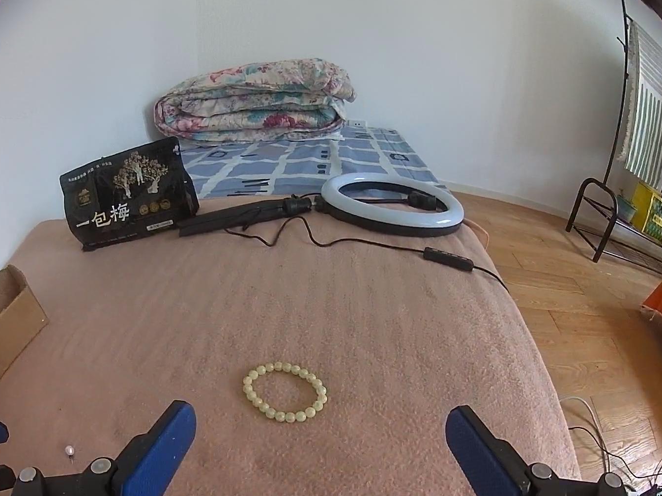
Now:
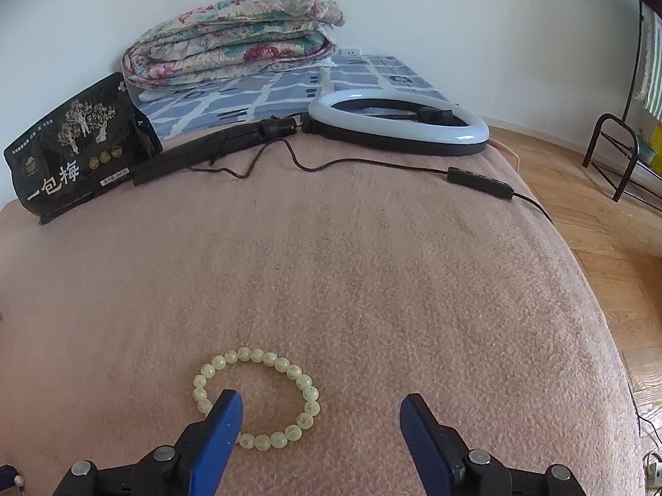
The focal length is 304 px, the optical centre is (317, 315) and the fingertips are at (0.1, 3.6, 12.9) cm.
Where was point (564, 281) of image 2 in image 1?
[504, 330]
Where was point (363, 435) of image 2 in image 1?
[353, 416]
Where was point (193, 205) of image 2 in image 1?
[232, 262]
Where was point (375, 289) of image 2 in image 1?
[364, 332]
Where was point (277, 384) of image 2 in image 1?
[299, 384]
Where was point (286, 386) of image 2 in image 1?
[305, 386]
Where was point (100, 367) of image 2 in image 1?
[163, 368]
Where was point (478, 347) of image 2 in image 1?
[430, 370]
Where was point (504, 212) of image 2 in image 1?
[463, 282]
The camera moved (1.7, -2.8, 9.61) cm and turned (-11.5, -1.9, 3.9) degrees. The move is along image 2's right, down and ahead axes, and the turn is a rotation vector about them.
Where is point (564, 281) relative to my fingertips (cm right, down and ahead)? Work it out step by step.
Match in image 1: (504, 330)
Lens distortion: too large to triangulate
Depth by eye ≈ 17.9 cm
Right of the camera ≈ 19.5 cm
Down from the camera ≈ -2.7 cm
Offset = (right, down, depth) - fingertips = (19.5, -2.7, 17.9) - (0.1, 3.6, 12.9) = (19.4, -6.3, 5.0) cm
Between the fingers? no
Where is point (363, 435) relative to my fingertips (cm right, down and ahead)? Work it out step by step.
Match in image 1: (353, 416)
Lens distortion: small
Without the rotation = (353, 416) rotated by (11.5, 1.9, -3.9) degrees = (366, 349)
Disparity in y = 349 - 435 = -86 px
Pixels from centre = 349 - 315 = 34 px
Depth = (focal length × move down - pixels from centre × move ahead) / disparity = (304 × (-2.8) - 34 × 9.61) / (-86) = (-851.2 - 326.74) / (-86) = -1177.94 / (-86) = 13.7 cm
Right of the camera ≈ 2.2 cm
Down from the camera ≈ 5.8 cm
Offset = (right, down, depth) - fingertips = (2.2, 5.8, 13.7) - (0.1, 3.6, 12.9) = (2.1, 2.2, 0.8) cm
Between the fingers? no
